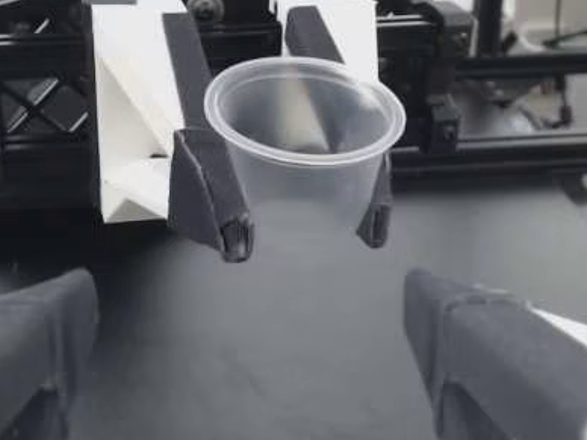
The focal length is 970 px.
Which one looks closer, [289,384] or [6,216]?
[289,384]

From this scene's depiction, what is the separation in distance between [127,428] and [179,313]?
82 millimetres

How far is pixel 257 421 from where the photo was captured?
15.32 inches

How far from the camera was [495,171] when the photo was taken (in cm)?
58.8

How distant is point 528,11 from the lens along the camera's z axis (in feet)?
4.53

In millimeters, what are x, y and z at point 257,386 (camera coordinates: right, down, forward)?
(-15, 71, 408)

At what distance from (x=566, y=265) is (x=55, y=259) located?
26.4 centimetres

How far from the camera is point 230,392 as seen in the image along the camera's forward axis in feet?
1.33

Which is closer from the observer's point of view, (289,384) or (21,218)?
(289,384)

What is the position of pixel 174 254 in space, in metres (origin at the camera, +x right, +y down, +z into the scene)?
(-0.062, 0.018, 0.506)

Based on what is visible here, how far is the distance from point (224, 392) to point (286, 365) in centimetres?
3.2

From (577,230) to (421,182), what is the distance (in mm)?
98

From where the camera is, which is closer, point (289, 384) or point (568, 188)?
point (289, 384)

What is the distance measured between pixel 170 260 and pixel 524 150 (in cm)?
23.1

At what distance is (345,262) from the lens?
1.634 ft

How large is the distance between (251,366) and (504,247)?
0.544ft

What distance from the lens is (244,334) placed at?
440 mm

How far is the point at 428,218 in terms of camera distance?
1.774 ft

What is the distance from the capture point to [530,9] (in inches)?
54.26

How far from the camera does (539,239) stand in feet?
1.70

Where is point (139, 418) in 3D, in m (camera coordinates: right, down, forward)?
(-0.063, 0.081, 0.391)
